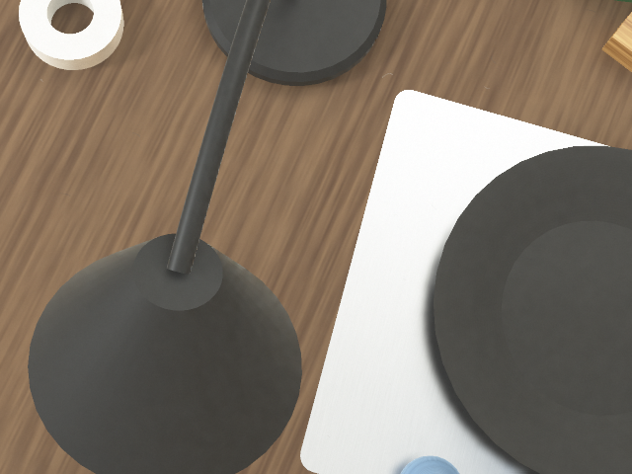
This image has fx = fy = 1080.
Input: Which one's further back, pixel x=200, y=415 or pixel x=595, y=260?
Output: pixel x=595, y=260
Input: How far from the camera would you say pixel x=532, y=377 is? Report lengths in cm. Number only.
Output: 73.0
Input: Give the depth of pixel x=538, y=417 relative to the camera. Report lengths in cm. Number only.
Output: 71.9
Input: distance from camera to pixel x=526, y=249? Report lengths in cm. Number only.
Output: 75.0
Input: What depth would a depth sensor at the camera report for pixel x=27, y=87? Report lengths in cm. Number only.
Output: 75.2
